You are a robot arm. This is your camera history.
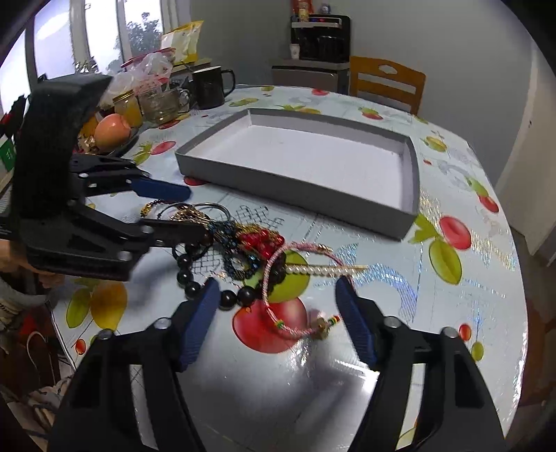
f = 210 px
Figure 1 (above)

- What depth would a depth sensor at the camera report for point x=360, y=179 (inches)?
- Approx. 9.7 inches.
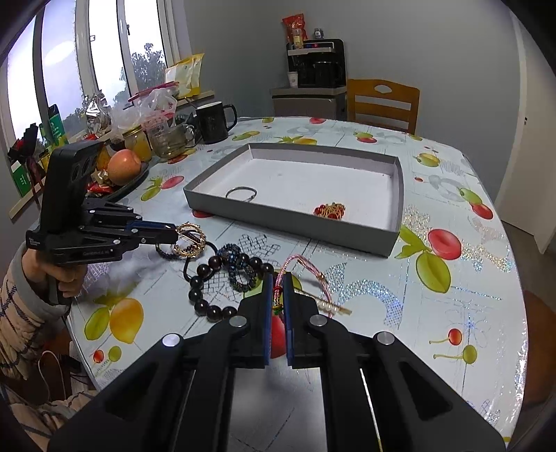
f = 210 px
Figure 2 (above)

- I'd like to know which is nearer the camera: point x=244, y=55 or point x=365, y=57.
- Point x=365, y=57.
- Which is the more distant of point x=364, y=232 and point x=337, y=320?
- Point x=364, y=232.
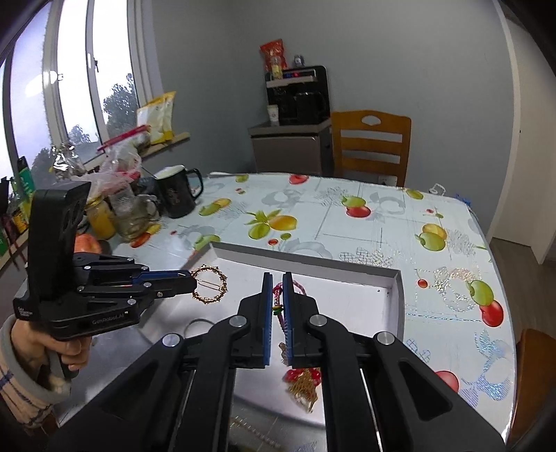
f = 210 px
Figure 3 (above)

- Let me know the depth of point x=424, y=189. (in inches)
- Approx. 43.8 inches.
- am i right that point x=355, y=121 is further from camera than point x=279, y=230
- Yes.
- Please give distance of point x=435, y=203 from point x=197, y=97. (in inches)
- Approx. 51.5 inches.
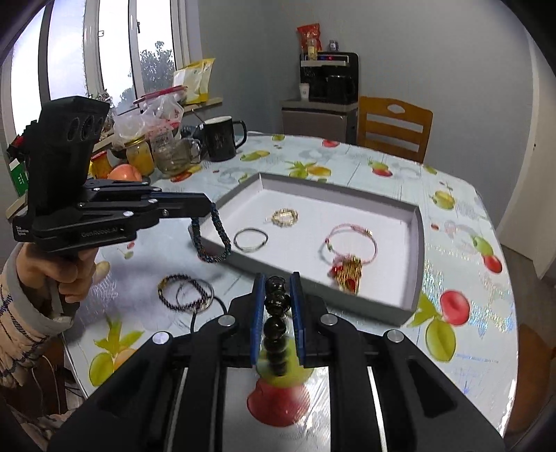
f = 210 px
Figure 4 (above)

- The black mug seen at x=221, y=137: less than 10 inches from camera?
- No.
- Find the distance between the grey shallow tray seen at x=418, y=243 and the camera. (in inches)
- Approx. 9.1 inches.
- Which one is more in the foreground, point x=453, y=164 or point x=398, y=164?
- Point x=398, y=164.
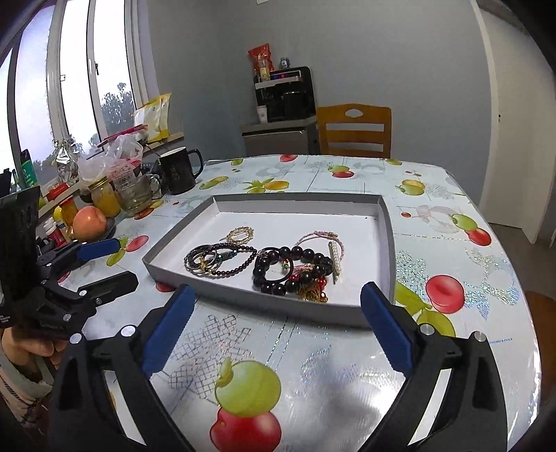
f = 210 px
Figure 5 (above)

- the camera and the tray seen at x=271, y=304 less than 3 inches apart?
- No.
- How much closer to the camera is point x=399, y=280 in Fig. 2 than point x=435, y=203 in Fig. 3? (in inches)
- 8.7 inches.
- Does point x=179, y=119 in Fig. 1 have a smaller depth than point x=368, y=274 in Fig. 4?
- No.
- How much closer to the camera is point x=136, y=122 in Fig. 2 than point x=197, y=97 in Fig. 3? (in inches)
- 22.6 inches.
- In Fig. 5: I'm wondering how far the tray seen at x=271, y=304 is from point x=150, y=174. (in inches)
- Approx. 21.0 inches.
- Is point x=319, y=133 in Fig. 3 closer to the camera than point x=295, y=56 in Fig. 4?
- Yes.
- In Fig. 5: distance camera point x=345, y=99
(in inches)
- Approx. 44.2 inches.
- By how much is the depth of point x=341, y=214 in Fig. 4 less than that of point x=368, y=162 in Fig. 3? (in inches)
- 25.9 inches.
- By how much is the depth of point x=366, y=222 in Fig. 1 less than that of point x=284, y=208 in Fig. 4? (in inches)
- 6.6 inches.
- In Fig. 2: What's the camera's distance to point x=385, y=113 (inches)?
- Approx. 37.0 inches.
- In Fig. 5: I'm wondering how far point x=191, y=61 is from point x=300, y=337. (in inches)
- Approx. 62.8 inches.
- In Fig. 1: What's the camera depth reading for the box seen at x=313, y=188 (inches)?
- Approx. 7.4 inches.
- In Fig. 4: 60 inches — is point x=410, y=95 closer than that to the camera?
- Yes.
